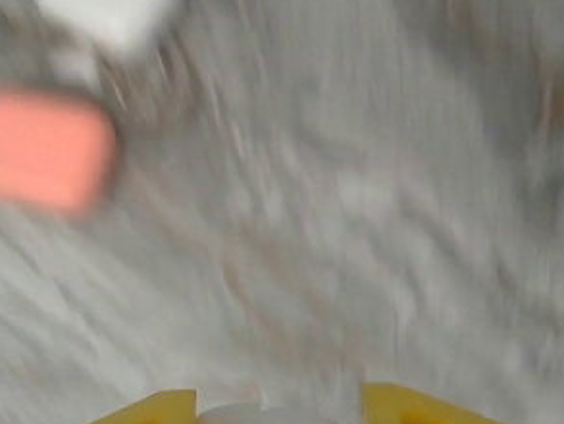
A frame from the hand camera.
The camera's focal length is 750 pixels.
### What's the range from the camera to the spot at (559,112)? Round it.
30 cm, roughly.

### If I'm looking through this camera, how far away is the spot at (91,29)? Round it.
It's about 30 cm away.

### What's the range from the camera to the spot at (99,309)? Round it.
The spot at (99,309) sits about 30 cm away.

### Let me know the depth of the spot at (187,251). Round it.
30 cm, roughly.

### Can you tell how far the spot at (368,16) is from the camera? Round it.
Maybe 31 cm.

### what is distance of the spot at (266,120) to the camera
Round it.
About 31 cm.

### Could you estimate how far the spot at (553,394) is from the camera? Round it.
About 28 cm from the camera.

